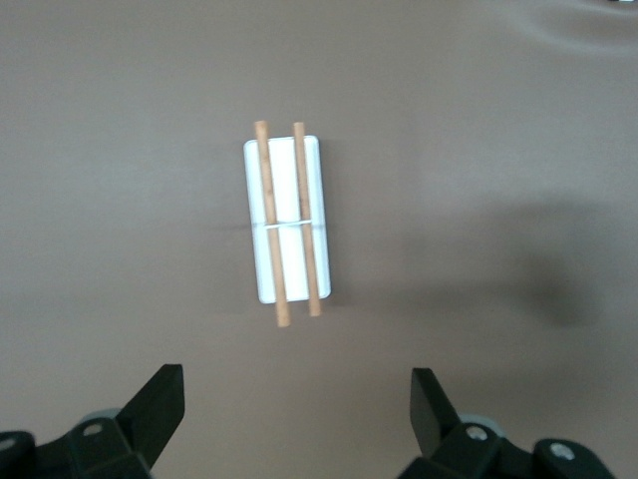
- Camera-to-point column 209, row 425 range? Give it in centimeters.
= 60.1
- How far from the camera would you say point column 561, row 92 is? Give it in centimeters.
= 58.0
- How far away does point column 472, row 73 sit from the point where this was shot? Give it in centimeters.
= 57.0
- What is the distance between point column 473, row 411 and point column 472, row 73, measured point to point? Give it in centimeters.
= 52.8
